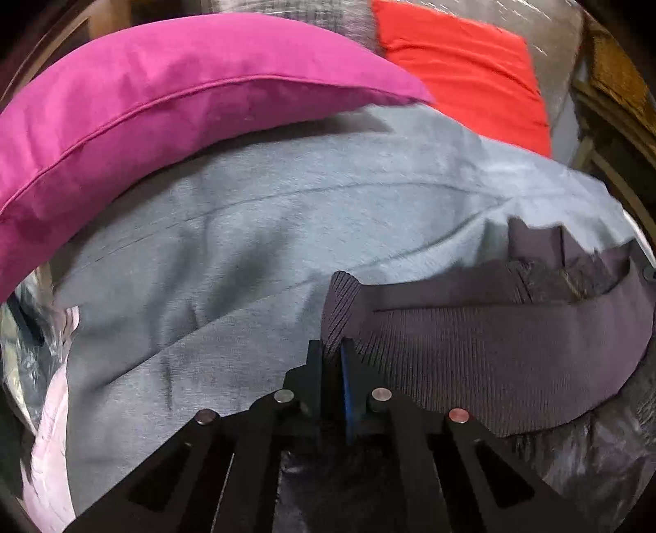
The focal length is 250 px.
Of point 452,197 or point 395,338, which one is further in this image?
point 452,197

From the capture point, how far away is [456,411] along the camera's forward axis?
0.214ft

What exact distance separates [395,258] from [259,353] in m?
0.112

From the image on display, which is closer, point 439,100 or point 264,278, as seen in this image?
point 264,278

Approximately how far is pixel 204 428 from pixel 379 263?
0.146 m

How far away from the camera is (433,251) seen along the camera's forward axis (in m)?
0.174

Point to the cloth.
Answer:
(49, 442)

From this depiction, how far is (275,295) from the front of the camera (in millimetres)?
166

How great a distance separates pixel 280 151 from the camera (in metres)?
0.168

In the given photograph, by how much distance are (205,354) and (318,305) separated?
82mm

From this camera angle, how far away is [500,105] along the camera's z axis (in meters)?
0.301

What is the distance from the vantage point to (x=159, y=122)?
3.39 inches

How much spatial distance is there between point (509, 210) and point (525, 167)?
0.146 meters

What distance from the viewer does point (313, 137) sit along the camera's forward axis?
0.174m

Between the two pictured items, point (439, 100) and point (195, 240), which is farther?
point (439, 100)

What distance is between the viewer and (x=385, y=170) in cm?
18.0

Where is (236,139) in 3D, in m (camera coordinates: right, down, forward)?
(-0.070, -0.108, 0.162)

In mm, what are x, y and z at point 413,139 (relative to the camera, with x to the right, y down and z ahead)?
(80, -131, 199)
